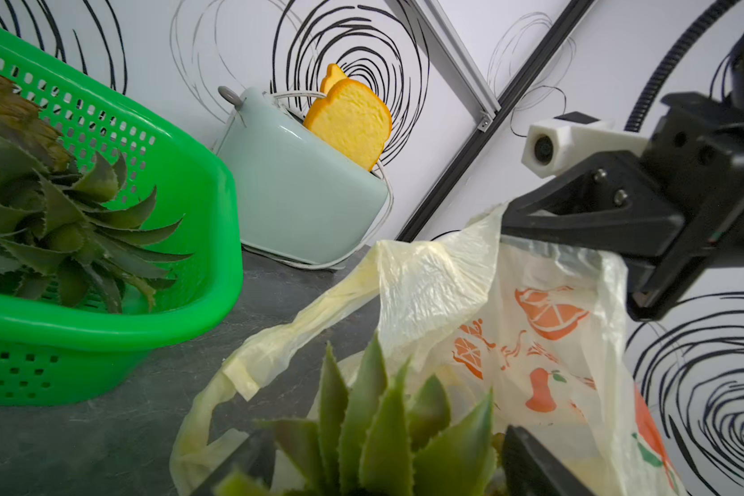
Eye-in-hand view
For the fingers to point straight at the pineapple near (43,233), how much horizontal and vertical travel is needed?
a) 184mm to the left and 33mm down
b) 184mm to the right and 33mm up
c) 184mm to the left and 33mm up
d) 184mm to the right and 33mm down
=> c) 184mm to the left and 33mm up
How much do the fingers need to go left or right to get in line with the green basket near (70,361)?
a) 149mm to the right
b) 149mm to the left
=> b) 149mm to the left
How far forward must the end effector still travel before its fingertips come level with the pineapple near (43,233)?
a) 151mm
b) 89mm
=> b) 89mm
